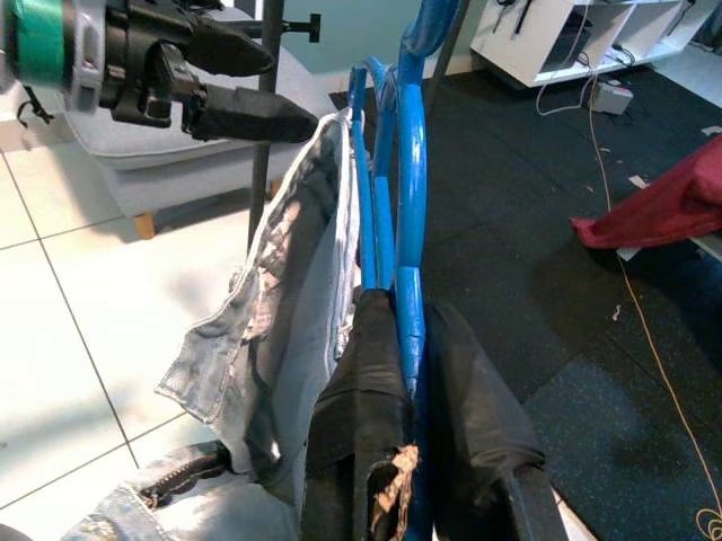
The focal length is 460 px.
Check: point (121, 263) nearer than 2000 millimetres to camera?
Yes.
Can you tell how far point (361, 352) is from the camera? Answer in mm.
Its depth is about 72 millimetres.
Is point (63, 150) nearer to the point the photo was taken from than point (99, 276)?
No.
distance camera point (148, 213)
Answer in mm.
1055 millimetres or so.
